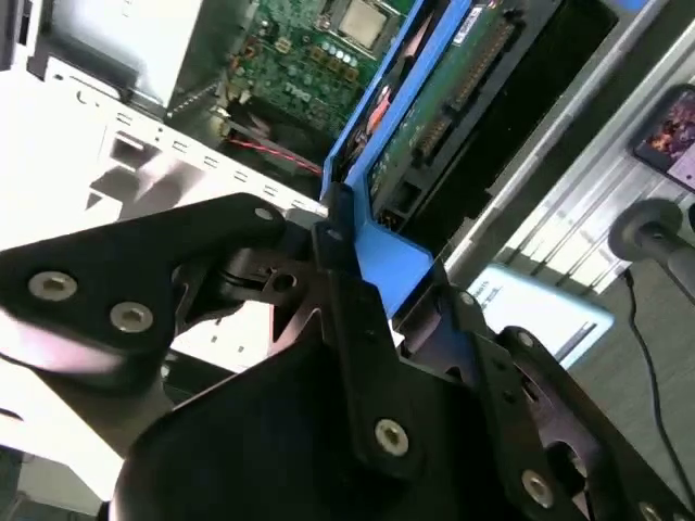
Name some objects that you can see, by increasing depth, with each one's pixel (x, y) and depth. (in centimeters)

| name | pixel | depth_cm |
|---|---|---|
| green circuit board | [484, 32] | 11.4 |
| smartphone | [666, 143] | 46.2 |

